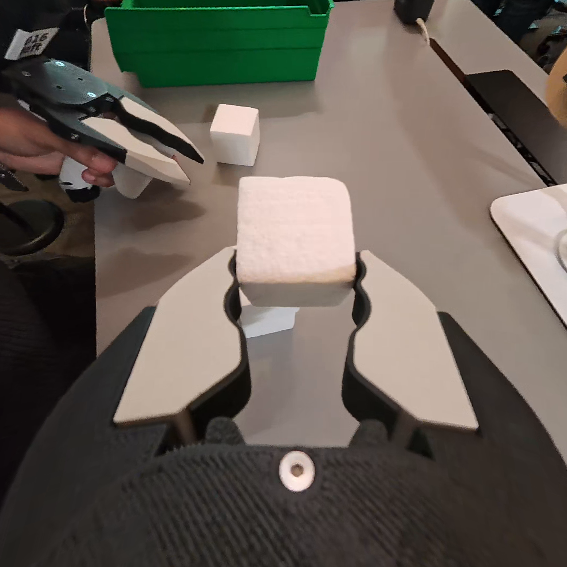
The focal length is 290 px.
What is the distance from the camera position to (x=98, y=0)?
0.513 metres

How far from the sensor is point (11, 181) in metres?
0.313

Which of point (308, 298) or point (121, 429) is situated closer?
point (121, 429)

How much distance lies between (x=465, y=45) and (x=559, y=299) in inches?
20.18

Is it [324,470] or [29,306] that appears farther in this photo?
[29,306]

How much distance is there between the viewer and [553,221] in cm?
35.2

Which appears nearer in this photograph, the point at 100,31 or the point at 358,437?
the point at 358,437

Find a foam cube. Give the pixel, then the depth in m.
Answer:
(293, 236), 0.119 m

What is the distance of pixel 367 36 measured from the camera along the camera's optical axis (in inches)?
20.19

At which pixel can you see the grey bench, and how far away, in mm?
[403,153], 399 mm

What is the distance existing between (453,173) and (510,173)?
8.4 cm

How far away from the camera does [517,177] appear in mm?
386

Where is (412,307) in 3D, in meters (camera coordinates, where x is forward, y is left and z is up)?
(0.093, -0.042, -0.008)

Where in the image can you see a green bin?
[221,21]

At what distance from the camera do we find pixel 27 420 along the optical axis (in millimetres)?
273

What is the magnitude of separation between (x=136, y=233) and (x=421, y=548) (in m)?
0.361

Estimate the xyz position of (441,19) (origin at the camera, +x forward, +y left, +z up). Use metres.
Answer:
(0.547, -0.321, 0.534)

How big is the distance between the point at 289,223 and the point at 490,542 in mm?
104

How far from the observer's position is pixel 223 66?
1.371 feet

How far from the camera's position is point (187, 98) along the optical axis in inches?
17.01
